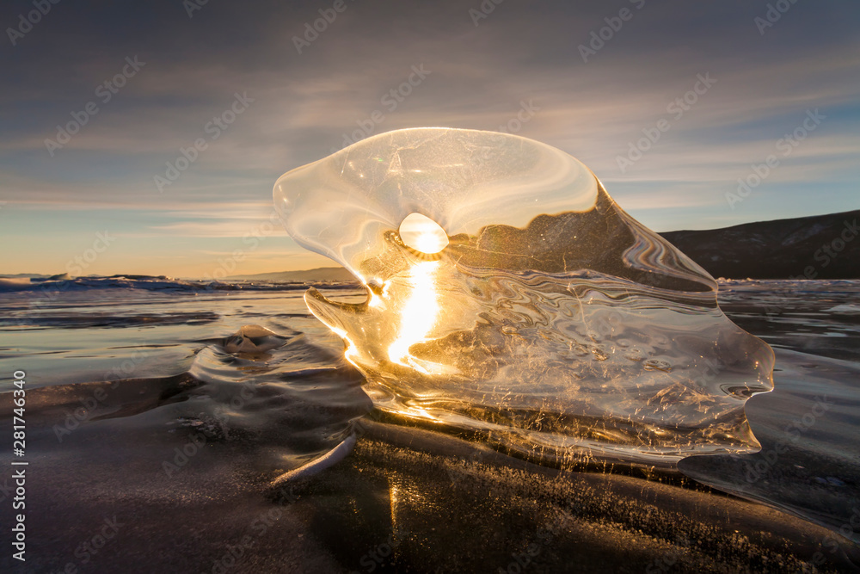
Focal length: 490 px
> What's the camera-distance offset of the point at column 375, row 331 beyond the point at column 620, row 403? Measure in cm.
The point at column 375, row 331 sits 11.5 cm further back.
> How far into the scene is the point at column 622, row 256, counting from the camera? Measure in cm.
Close to 41.7 cm.
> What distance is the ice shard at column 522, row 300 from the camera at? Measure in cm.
Around 44.8 cm.
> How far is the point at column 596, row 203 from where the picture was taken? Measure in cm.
About 42.1 cm.
